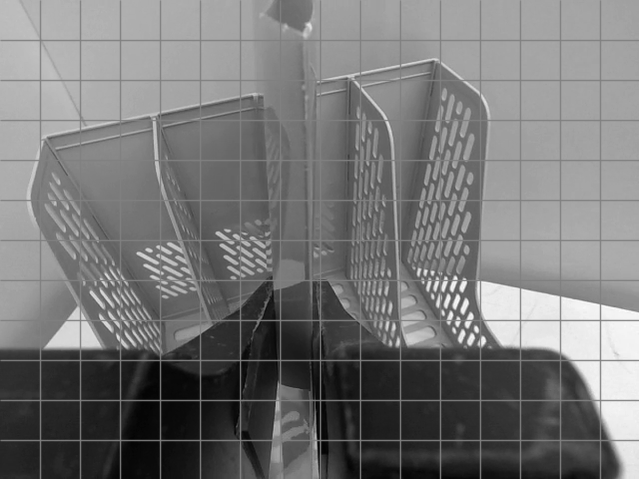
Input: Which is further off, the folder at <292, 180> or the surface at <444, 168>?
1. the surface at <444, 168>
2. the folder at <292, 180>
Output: 1.
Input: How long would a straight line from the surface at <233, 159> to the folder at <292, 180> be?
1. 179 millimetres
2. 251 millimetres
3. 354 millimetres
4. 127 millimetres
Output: 2.
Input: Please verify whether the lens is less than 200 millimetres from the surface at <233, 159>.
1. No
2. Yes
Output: 1.
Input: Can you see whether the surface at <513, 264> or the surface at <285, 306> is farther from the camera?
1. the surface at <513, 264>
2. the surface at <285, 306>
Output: 1.
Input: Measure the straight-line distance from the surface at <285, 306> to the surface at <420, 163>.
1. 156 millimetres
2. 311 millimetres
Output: 2.
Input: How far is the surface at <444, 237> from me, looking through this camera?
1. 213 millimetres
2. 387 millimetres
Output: 2.
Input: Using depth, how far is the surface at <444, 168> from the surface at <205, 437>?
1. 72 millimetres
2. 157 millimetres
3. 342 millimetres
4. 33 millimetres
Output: 3.
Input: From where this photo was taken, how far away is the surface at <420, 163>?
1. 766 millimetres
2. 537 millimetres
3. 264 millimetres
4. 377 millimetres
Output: 4.
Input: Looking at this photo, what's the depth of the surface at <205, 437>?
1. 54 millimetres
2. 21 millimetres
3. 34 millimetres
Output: 1.
